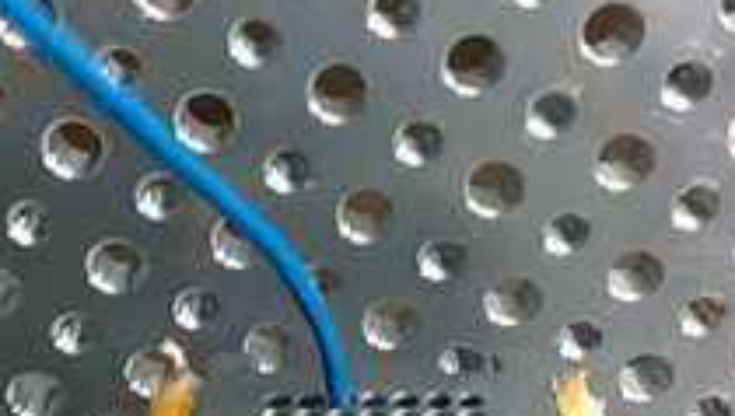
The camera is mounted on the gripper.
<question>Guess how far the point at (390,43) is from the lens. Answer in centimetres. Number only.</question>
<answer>15.3</answer>
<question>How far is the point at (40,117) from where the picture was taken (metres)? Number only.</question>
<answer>0.154</answer>
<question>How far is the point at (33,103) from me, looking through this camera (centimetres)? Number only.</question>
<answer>15.3</answer>
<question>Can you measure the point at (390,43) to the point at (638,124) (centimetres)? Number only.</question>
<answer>4.0</answer>
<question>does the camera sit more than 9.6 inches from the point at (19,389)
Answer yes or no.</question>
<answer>No</answer>
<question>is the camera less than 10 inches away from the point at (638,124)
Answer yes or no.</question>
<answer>Yes</answer>
